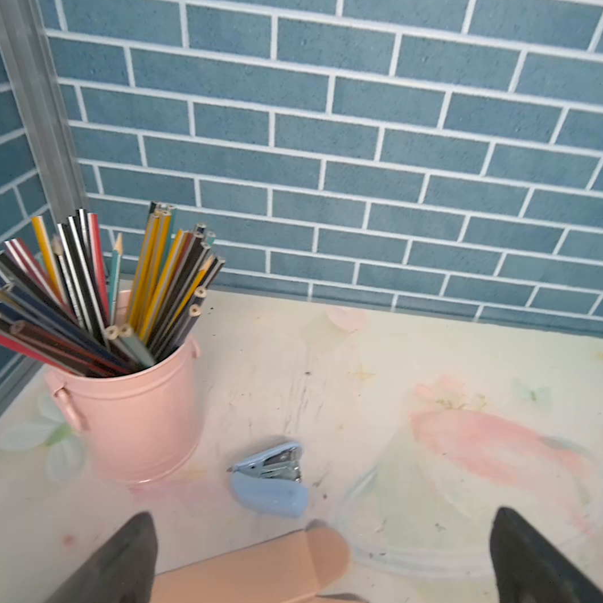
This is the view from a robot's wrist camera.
Query: Depth reading at the small blue stapler? A rough figure will do.
Result: around 298 millimetres
Query: Tell me the sideways offset of the small blue stapler relative to the end effector. A rough figure will do.
Result: 35 millimetres left
